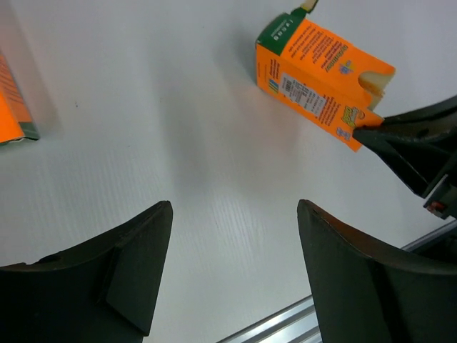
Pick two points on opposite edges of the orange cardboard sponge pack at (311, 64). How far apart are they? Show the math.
Physical size ≈ 13.3 cm
Edge pixels: (267, 26), (380, 123)
Apparent size = √((380 − 267)² + (123 − 26)²) = 149 px
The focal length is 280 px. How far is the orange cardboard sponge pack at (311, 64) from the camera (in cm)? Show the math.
Depth = focal length × physical size ÷ apparent size = 280 × 13.3 ÷ 149 = 25.0 cm
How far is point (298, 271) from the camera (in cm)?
34.5
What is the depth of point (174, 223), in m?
0.284
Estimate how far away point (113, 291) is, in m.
0.081
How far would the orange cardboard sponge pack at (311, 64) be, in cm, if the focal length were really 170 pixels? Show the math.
Depth = focal length × physical size ÷ apparent size = 170 × 13.3 ÷ 149 = 15.2 cm
